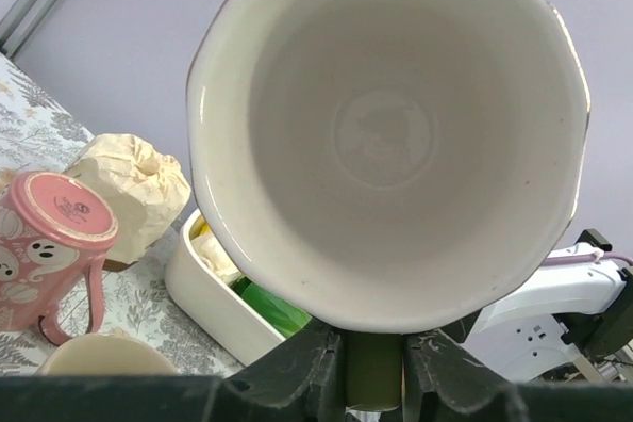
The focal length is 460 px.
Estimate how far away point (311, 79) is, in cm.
11.9
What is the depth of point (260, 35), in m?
0.103
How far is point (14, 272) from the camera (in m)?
0.353
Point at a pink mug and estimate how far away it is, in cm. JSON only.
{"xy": [37, 242], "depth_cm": 34.5}
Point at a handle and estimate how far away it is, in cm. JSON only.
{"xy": [50, 327], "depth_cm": 40.3}
